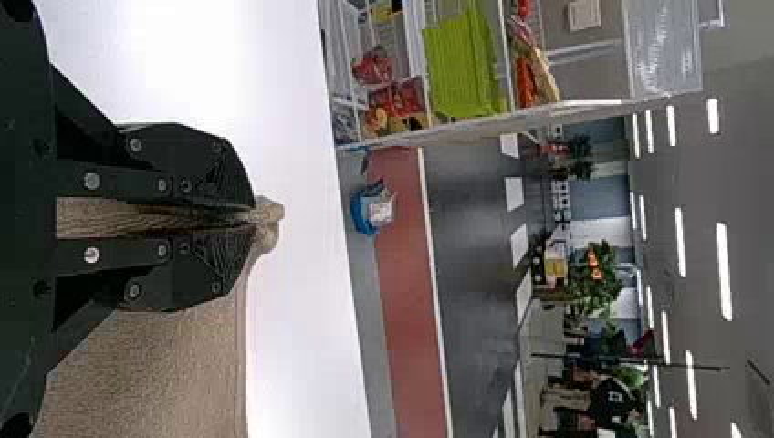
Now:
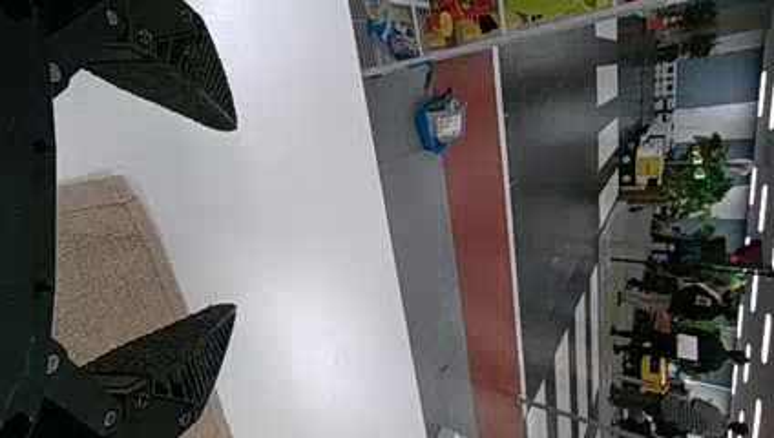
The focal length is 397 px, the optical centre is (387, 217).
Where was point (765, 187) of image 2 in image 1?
[648, 288]
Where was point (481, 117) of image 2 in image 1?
[408, 208]
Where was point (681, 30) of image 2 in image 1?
[567, 156]
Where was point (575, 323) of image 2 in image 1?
[504, 422]
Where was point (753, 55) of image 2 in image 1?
[621, 180]
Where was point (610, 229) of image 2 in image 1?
[528, 326]
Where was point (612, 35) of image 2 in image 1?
[514, 153]
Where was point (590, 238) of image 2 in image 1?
[511, 334]
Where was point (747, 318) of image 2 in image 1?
[655, 414]
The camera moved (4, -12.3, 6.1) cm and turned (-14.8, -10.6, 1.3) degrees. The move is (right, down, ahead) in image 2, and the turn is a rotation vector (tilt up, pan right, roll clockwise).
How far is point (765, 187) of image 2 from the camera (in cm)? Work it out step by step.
In image 1: (648, 288)
Lens distortion: small
With the camera's turn undone = (648, 288) rotated by (14.8, 10.6, -1.3) degrees = (766, 180)
Shift in y = 180 - 187 = -7 px, too small to triangulate
Estimated depth ≈ 921.2 cm
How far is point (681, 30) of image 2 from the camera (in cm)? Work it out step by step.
In image 1: (567, 156)
Lens distortion: small
With the camera's turn undone = (567, 156) rotated by (14.8, 10.6, -1.3) degrees = (683, 23)
Shift in y = 23 - 30 = -7 px, too small to triangulate
Estimated depth ≈ 1108.0 cm
